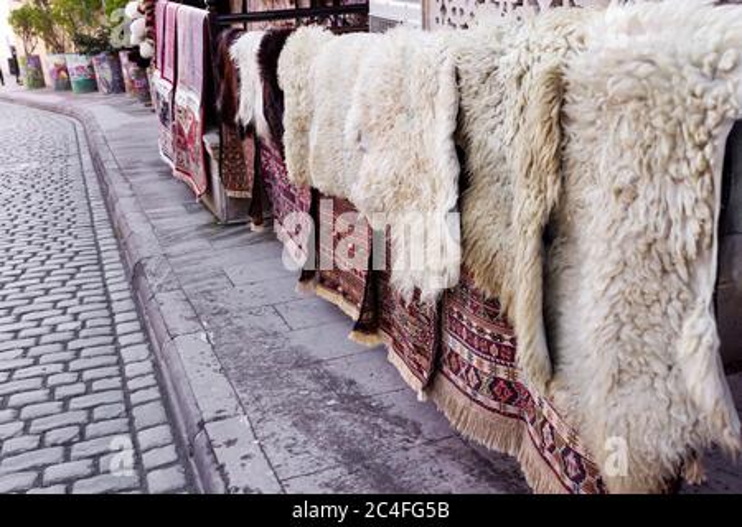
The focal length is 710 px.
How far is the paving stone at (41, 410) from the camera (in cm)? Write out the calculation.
Opposite edges: (20, 414), (62, 406)
Physical size ≈ 23.1 cm
Apparent size = √((62 − 20)² + (414 − 406)²) = 43 px
Distance from the camera = focal length × physical size / apparent size = 710 × 23.1 / 43 = 381.4 cm
